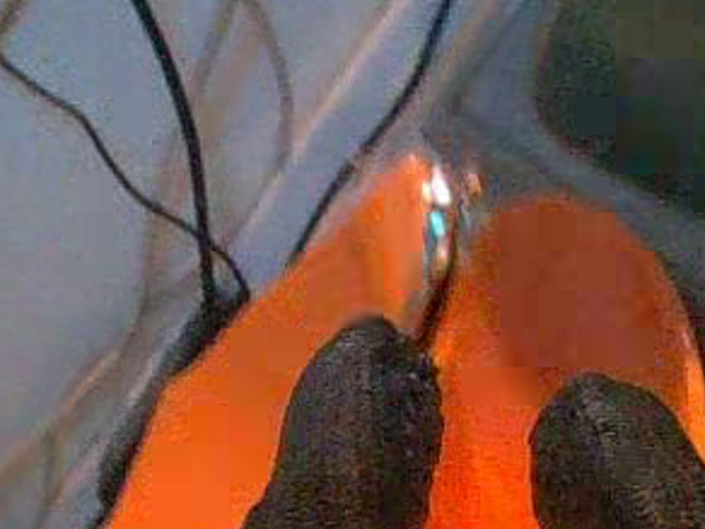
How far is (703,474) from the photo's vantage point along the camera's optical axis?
7.6 centimetres

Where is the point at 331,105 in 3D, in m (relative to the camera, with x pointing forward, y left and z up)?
(0.564, 0.012, 0.088)

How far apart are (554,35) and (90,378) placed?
33.3 cm

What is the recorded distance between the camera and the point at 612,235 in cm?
23.4

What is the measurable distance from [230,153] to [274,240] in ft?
0.181

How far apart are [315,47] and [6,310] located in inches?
9.10

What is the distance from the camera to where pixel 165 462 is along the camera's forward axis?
334 millimetres

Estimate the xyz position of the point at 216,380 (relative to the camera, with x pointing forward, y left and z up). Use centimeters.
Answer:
(33.2, 4.7, -4.0)

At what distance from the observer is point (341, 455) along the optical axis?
0.079 metres

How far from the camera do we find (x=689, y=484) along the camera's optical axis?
74 mm

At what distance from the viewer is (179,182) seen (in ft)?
1.814

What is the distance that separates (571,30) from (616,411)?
1.274 feet

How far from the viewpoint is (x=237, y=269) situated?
1.881 ft

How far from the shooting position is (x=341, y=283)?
295 mm

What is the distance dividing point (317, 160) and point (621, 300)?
363mm

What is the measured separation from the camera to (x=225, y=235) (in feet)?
1.883

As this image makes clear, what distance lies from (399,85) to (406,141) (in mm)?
52

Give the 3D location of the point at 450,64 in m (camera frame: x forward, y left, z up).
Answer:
(0.523, -0.051, 0.103)

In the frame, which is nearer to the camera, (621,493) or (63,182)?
(621,493)
